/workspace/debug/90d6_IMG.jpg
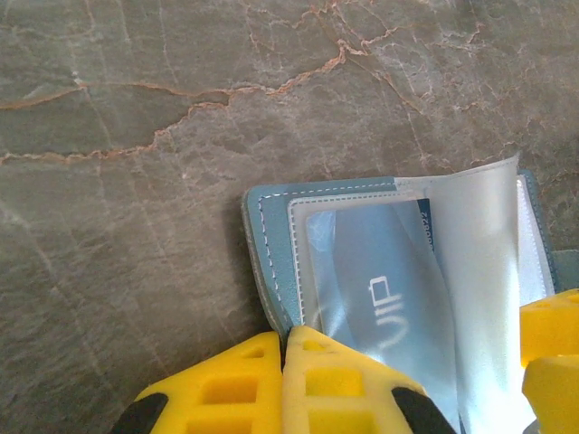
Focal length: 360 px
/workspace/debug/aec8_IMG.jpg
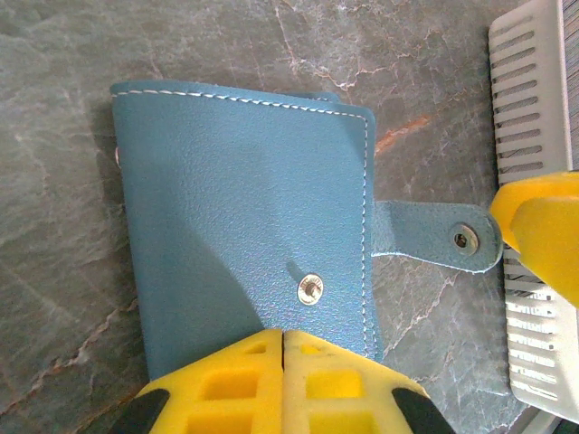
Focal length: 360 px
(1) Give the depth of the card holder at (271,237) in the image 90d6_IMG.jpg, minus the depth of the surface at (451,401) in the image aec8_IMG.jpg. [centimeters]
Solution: -8.7 cm
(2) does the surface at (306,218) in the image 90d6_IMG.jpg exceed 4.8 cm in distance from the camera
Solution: yes
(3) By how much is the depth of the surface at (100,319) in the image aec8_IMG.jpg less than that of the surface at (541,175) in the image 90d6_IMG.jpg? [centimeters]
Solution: 11.3 cm
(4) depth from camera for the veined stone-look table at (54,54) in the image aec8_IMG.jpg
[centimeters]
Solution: approx. 7.9 cm
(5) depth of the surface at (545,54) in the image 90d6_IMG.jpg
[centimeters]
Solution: approx. 22.5 cm
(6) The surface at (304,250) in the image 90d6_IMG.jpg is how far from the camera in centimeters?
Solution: approx. 9.9 cm
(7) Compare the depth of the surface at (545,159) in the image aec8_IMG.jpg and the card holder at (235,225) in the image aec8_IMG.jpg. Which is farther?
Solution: the surface at (545,159) in the image aec8_IMG.jpg
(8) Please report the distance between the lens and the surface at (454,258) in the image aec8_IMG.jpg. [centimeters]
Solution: approx. 10.7 cm
